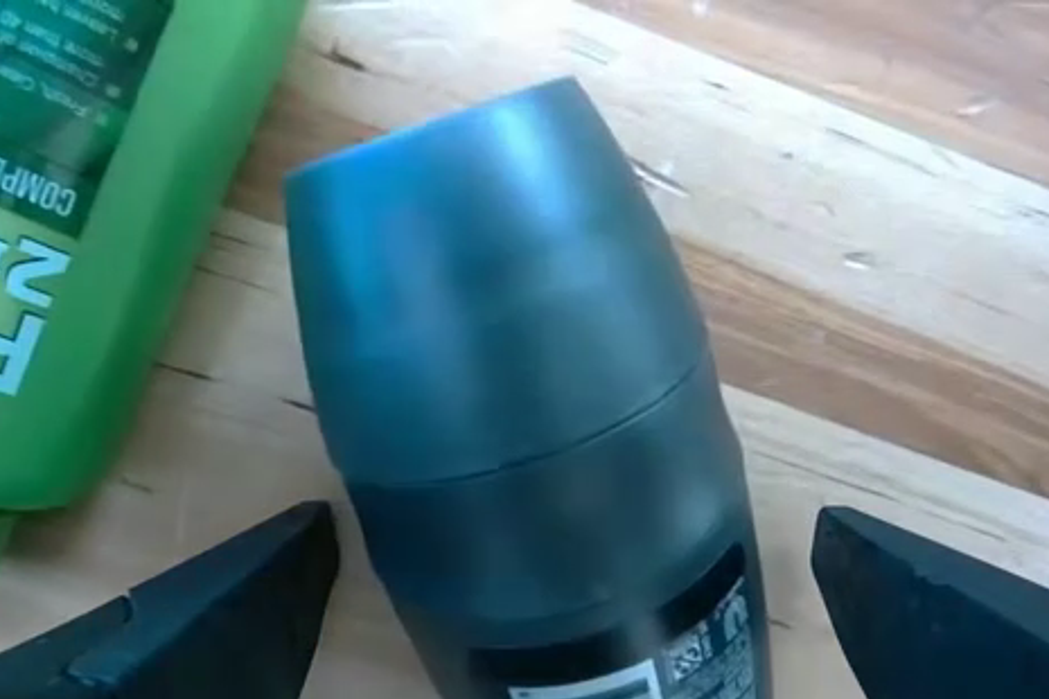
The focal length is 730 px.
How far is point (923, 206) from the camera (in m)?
0.11
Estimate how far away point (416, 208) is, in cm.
6.9
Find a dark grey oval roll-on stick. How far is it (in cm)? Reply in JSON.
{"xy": [526, 420], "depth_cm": 7.0}
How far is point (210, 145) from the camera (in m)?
0.09
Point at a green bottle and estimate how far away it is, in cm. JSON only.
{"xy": [59, 113], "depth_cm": 8.2}
